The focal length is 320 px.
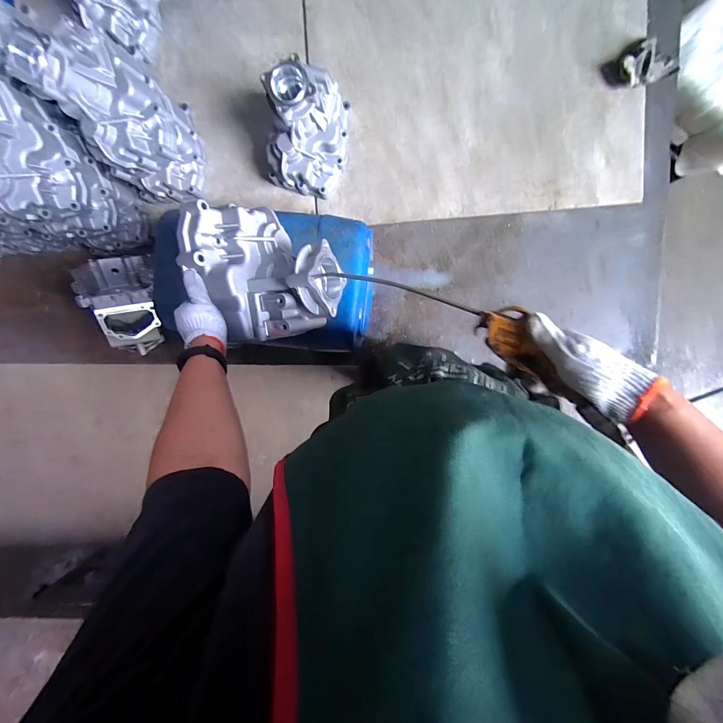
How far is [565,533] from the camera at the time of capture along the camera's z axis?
0.163m

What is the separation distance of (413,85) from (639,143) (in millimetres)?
495

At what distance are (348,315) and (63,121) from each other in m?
0.747

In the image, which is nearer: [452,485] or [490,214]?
[452,485]

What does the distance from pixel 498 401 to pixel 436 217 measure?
683 mm

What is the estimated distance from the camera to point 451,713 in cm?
9.5

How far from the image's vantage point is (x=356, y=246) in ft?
2.066

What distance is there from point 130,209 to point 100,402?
1.350 meters

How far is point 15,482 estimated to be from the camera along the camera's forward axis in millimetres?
1682

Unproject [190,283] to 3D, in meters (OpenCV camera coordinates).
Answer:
(-0.258, -0.118, 0.488)

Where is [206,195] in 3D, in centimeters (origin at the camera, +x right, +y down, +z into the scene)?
(-40.6, -43.7, 85.3)

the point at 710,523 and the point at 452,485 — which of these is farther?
the point at 710,523

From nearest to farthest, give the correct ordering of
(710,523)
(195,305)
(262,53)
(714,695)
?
(714,695)
(710,523)
(195,305)
(262,53)

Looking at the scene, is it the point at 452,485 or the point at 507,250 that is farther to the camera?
the point at 507,250

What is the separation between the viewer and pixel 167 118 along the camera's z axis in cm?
70.4

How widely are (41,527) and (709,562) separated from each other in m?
2.606

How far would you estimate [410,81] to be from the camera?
74.5 centimetres

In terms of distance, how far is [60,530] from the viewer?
5.877 ft

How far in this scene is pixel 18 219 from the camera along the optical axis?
64.6 cm

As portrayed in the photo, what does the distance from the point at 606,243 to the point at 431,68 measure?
1.832 ft

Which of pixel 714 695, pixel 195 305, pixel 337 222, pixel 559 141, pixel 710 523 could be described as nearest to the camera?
pixel 714 695

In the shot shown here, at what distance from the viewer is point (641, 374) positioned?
11.52 inches

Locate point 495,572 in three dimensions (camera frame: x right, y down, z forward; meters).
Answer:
(0.058, 0.091, 0.140)
